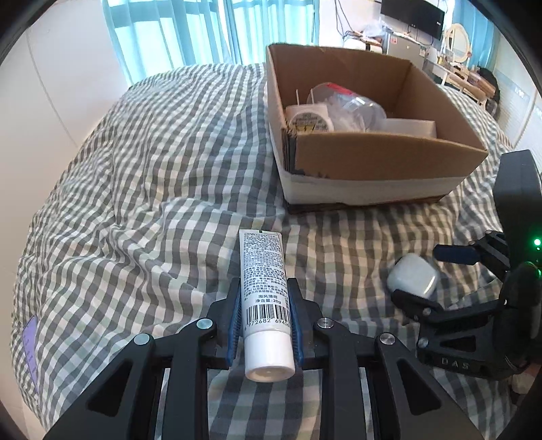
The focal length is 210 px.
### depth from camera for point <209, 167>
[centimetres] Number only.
21.3

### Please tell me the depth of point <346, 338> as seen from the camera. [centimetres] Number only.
6.6

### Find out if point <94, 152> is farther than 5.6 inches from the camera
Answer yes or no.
Yes

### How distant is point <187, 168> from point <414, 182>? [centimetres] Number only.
23.6

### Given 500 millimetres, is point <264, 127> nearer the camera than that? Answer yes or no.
Yes

